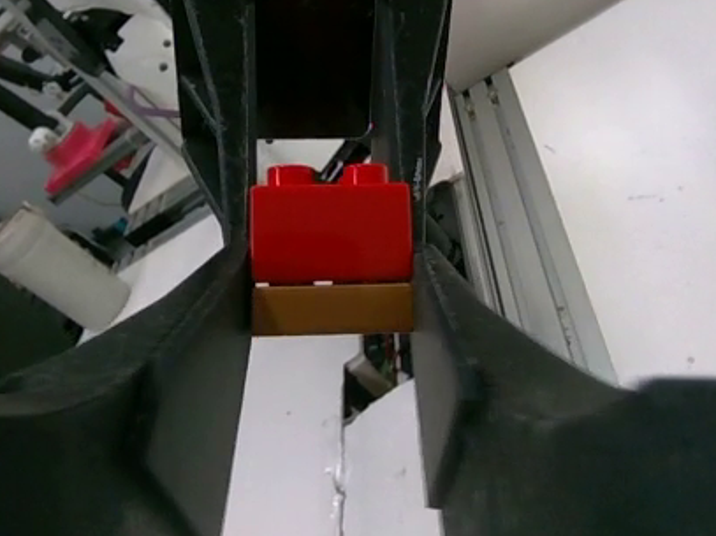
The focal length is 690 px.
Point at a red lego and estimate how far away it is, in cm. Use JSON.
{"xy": [314, 231], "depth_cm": 13.8}
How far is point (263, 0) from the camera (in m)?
0.20
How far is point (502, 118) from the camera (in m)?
0.70
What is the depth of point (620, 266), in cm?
48.7
